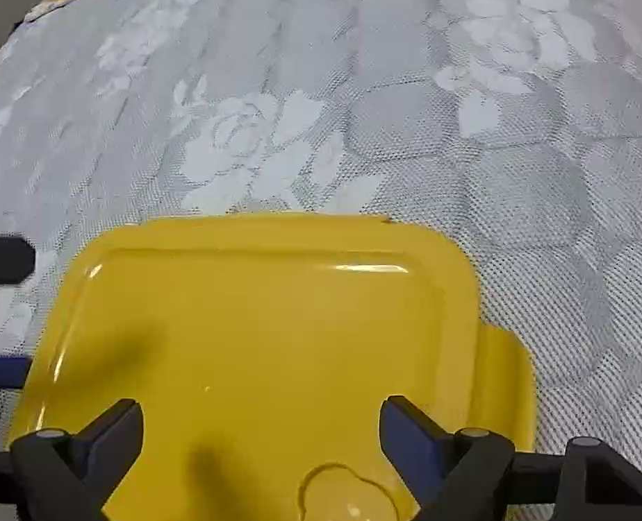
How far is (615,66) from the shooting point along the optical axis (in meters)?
0.300

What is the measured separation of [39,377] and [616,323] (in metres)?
0.269

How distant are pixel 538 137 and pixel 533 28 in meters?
0.120

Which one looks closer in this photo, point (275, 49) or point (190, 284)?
point (190, 284)

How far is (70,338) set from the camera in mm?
213

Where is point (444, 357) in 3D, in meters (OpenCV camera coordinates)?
(0.041, 0.031, 0.165)

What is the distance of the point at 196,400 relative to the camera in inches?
7.16

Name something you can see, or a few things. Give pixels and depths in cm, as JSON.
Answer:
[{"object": "yellow box", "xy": [258, 347], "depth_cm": 18.6}]

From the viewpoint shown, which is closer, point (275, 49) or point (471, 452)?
point (471, 452)

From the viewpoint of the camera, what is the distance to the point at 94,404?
192mm

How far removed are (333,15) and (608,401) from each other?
0.374 m

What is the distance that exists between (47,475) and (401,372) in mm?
119

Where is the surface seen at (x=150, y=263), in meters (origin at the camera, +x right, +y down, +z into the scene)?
(-0.075, 0.001, 0.220)

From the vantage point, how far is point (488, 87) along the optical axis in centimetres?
32.0

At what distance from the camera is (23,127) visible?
489 millimetres

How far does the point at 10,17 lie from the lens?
1.368 metres

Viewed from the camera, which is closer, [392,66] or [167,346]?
[167,346]

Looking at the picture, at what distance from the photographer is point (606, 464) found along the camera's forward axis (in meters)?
0.078
